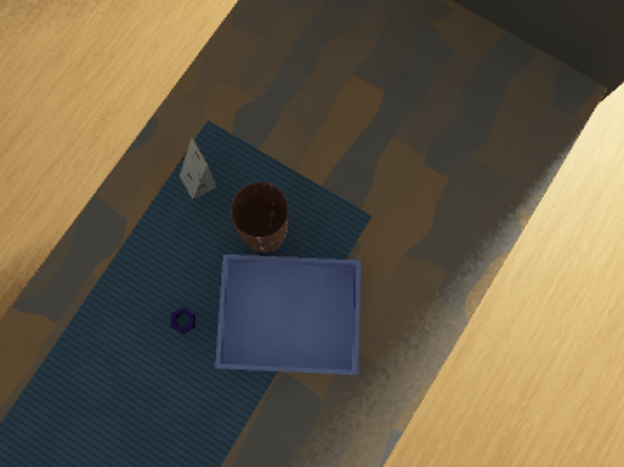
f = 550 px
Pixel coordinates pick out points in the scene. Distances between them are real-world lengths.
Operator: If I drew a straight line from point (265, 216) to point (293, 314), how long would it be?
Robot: 15.3 cm.
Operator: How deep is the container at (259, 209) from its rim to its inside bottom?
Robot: 10.6 cm.
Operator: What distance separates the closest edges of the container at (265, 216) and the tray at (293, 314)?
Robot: 0.8 cm.
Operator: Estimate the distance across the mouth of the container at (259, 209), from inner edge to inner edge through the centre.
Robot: 7.3 cm.
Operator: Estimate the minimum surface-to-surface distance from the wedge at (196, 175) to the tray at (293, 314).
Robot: 10.3 cm.
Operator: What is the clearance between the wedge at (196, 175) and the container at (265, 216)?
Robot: 6.1 cm.
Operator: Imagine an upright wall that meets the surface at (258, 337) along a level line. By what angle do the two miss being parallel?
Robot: 90 degrees.
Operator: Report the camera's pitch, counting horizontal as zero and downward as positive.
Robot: 76 degrees.
